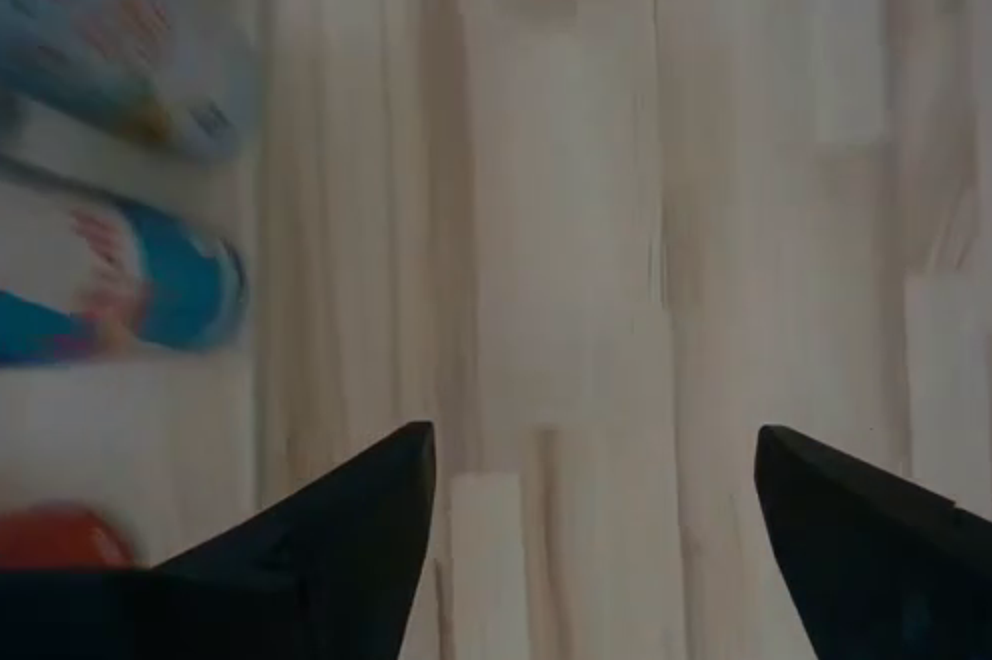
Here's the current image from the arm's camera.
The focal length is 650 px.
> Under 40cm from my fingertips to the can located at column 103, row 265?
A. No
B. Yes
B.
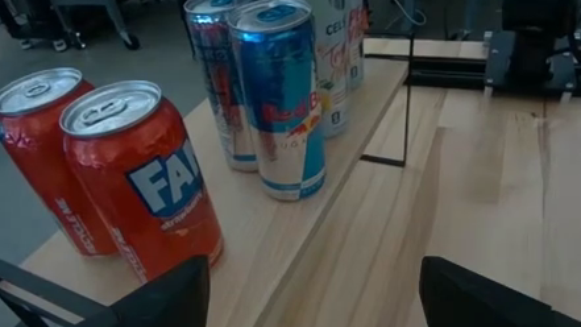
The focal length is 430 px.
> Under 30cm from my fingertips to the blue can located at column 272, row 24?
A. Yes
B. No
A.
